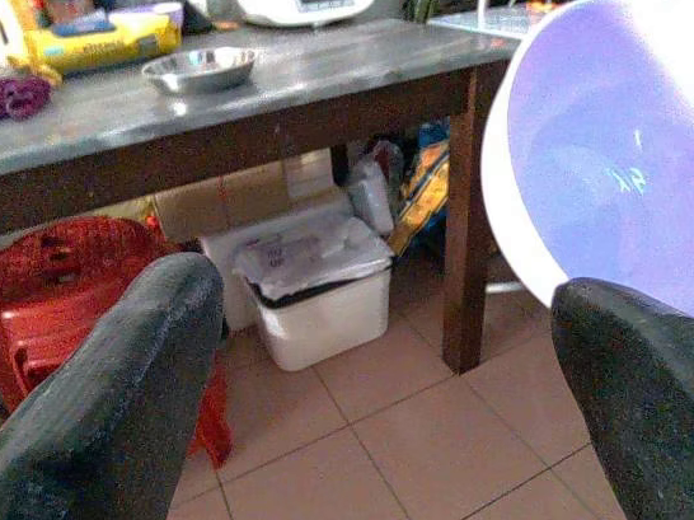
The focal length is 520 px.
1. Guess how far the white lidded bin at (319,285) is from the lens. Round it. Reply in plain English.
Roughly 112 cm from the viewpoint.
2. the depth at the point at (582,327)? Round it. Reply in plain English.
It's roughly 9 cm from the lens.
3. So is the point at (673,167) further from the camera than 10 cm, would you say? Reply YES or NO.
YES
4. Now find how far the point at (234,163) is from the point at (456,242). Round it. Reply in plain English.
It's about 48 cm.
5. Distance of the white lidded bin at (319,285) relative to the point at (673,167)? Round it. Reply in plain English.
That's roughly 92 cm.
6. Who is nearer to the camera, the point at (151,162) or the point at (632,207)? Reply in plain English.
The point at (632,207) is closer to the camera.
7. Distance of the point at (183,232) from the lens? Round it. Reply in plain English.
It's roughly 119 cm from the lens.
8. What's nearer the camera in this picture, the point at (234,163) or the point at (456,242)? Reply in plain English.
Should be the point at (234,163).
